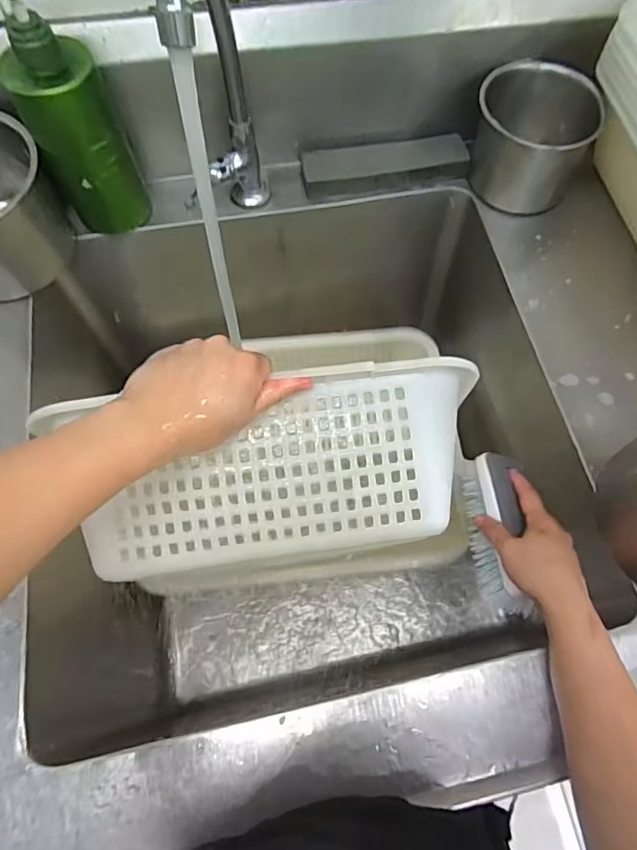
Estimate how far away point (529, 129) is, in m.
0.558
